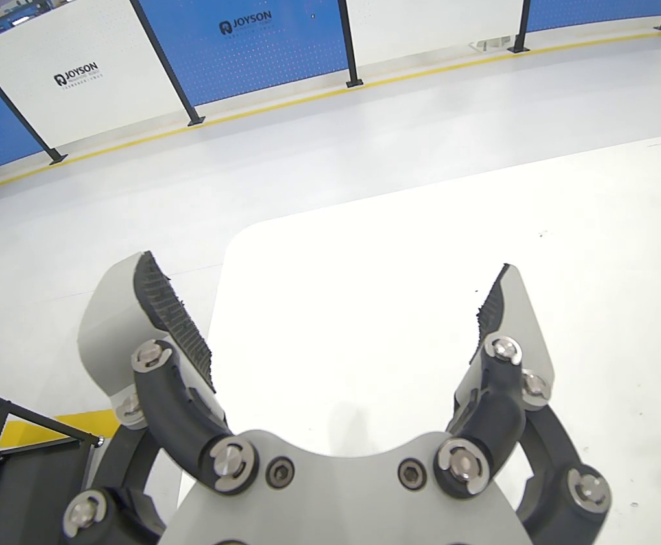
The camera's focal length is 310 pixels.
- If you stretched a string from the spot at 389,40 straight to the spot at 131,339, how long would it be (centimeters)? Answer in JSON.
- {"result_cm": 285}
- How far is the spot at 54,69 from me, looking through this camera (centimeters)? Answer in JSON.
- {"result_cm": 211}
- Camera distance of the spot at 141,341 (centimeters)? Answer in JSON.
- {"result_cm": 9}
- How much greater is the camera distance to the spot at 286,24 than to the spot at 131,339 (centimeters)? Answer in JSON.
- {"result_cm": 200}
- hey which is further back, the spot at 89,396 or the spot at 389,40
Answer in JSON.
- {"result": "spot at 389,40"}
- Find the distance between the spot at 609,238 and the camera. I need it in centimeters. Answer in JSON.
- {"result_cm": 31}
